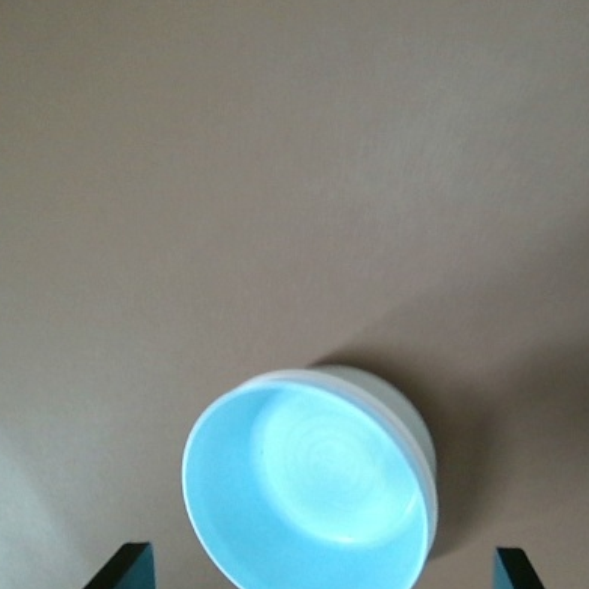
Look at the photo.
Query: To aim at the white bowl at (411, 437), where should the TCP go, across and up or down? Measure in mm. Answer in JSON. Positive means right and down.
Result: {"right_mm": 31, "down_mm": -11}
Query: Would a 38 millimeters advance of the TCP along its approach vector fall short of the white bowl at (411, 437)? Answer in JSON.
Result: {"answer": true}
